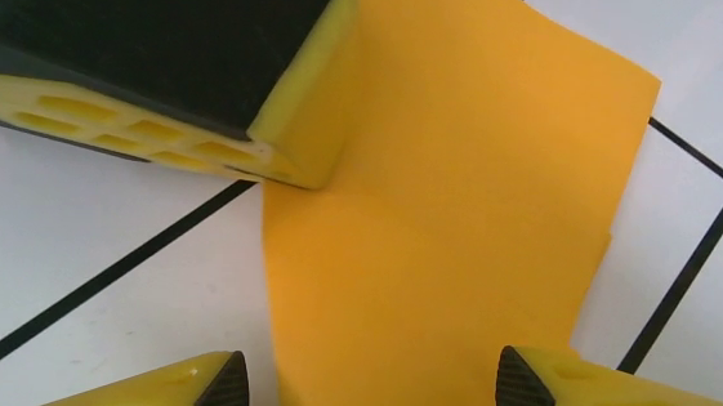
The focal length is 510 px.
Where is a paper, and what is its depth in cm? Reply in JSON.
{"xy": [450, 245], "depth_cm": 13.0}
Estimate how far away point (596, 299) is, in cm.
13.2
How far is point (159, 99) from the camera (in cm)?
6.3
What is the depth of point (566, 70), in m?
0.169
